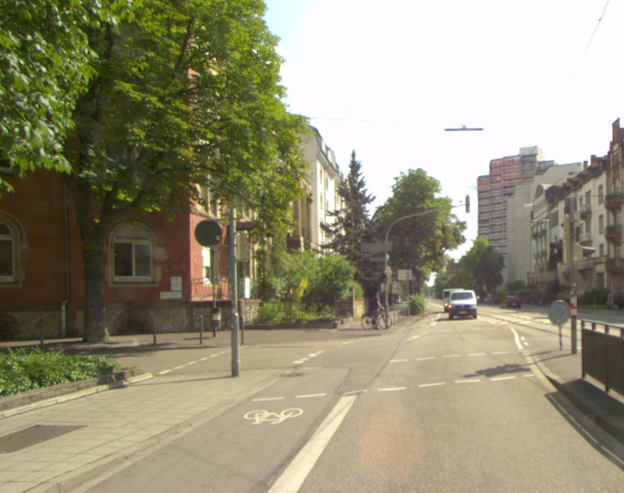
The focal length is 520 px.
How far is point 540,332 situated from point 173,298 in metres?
15.3

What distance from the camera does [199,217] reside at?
24282 mm

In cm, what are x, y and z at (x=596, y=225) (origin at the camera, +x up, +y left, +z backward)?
(278, -3482, -5791)

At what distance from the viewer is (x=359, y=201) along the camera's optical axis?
40583 mm

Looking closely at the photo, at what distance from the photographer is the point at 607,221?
178 ft

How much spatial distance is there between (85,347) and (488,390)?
14.3 meters

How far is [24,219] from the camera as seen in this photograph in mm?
21680

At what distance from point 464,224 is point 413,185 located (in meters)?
25.1

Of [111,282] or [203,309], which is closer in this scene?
[111,282]

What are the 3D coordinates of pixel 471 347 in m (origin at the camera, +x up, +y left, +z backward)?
(-3.16, -5.07, -15.33)

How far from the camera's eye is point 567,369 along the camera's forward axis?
964 centimetres

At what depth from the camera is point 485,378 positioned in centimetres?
971

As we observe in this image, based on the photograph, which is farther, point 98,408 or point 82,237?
point 82,237

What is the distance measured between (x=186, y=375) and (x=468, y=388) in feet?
21.8

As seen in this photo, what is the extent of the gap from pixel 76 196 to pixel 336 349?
9.78 meters

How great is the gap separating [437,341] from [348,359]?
18.3 feet

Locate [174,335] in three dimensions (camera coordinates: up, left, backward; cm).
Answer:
(-373, 530, -2223)

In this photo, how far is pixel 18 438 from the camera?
7.13 meters

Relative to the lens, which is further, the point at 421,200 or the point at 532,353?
the point at 421,200

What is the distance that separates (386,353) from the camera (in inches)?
579

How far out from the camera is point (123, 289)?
22.4 meters

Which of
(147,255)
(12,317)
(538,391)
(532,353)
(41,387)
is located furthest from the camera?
(147,255)

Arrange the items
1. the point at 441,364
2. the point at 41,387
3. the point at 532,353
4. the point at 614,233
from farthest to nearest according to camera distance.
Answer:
1. the point at 614,233
2. the point at 532,353
3. the point at 441,364
4. the point at 41,387
